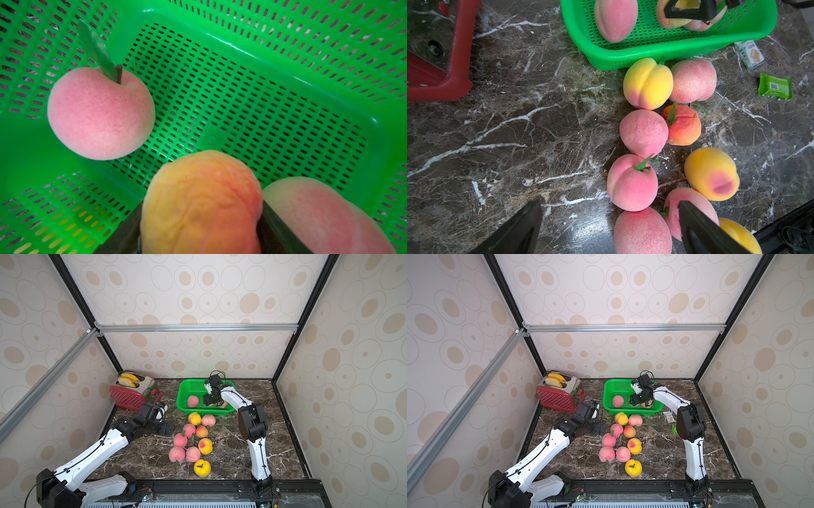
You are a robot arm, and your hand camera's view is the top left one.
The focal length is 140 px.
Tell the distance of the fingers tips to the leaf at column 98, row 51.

13.4 cm

